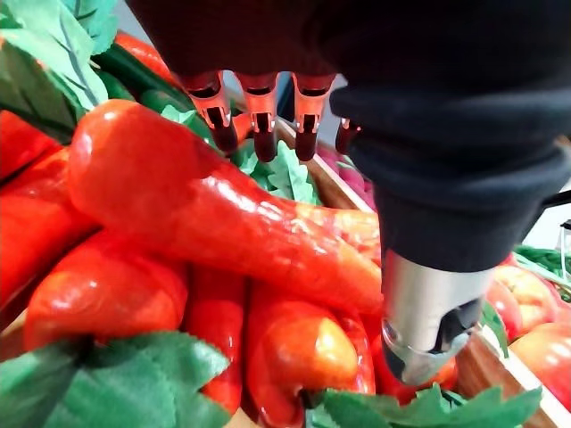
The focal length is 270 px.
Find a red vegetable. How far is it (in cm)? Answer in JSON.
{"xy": [110, 289], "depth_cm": 9.5}
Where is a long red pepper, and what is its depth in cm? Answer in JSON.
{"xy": [145, 176], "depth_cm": 9.7}
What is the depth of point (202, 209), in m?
0.108
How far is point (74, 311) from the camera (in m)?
0.089
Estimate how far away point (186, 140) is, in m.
0.108
